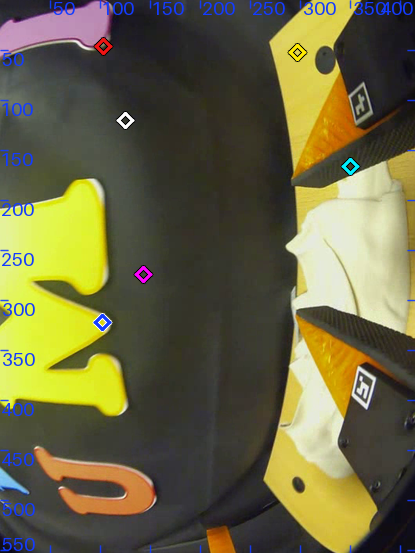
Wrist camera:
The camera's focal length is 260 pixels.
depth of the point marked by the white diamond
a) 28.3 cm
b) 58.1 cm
a) 28.3 cm
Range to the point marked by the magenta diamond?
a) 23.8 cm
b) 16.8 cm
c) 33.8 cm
c) 33.8 cm
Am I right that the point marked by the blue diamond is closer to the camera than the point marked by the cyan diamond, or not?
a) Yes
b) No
b) No
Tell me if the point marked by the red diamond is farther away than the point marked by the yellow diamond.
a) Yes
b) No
b) No
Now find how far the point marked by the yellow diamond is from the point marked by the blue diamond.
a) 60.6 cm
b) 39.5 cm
a) 60.6 cm
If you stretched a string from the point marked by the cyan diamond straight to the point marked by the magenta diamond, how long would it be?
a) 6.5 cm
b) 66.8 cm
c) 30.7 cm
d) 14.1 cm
c) 30.7 cm
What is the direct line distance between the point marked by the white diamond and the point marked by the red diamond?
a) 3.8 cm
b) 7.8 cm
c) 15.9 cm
c) 15.9 cm
